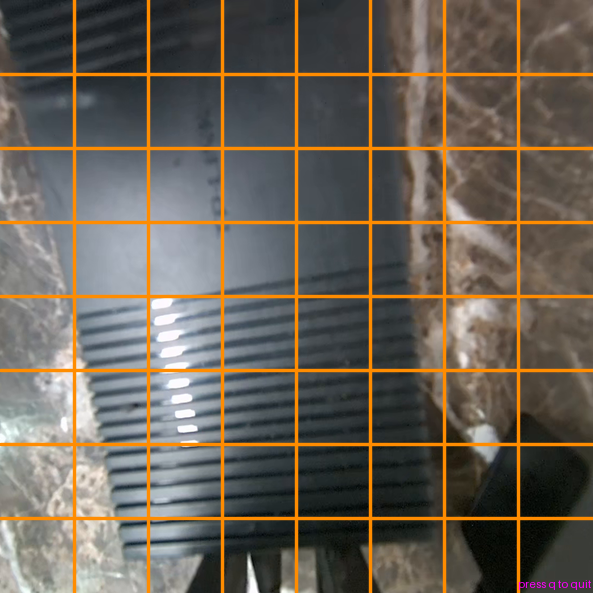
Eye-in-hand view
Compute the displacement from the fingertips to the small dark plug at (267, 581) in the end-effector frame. 0.1in left, then 0.1in down, then 0.5in back
